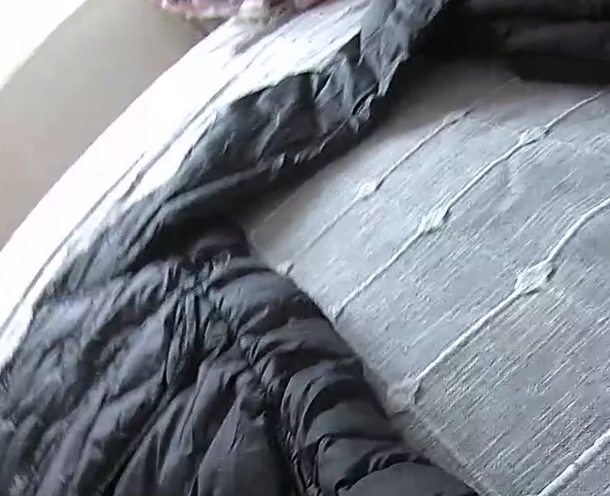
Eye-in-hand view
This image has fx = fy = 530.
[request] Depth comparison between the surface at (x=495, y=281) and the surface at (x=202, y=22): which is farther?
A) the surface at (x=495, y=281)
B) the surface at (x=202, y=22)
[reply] B
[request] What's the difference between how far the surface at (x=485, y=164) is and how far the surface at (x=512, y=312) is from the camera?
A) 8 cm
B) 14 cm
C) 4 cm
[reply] A
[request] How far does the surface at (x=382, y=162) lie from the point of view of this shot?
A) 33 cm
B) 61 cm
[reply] A
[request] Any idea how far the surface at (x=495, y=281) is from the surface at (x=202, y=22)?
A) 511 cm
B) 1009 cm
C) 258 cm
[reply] C
